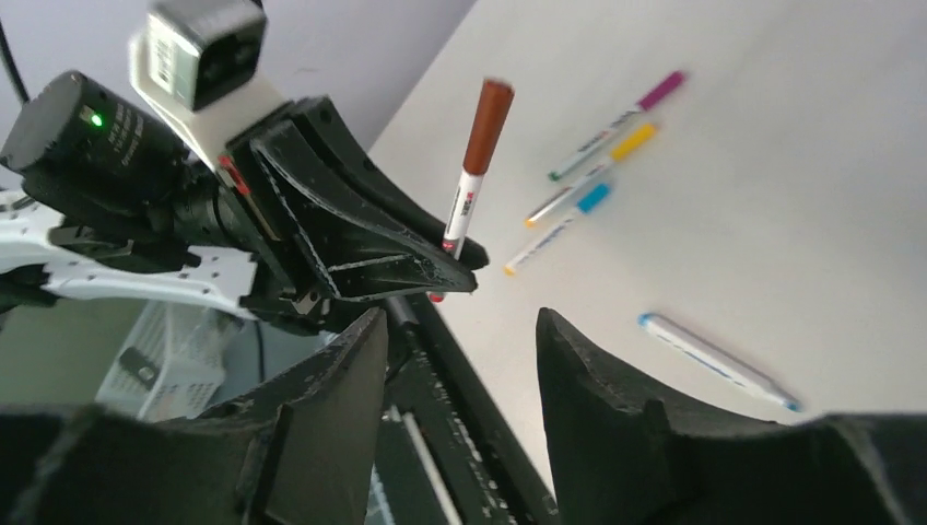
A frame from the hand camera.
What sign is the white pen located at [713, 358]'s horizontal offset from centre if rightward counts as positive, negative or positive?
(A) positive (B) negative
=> A
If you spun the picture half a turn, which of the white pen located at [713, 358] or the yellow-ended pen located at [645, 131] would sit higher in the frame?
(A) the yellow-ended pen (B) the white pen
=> B
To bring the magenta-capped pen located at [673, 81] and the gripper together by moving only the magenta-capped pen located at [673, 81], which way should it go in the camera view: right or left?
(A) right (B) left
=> B
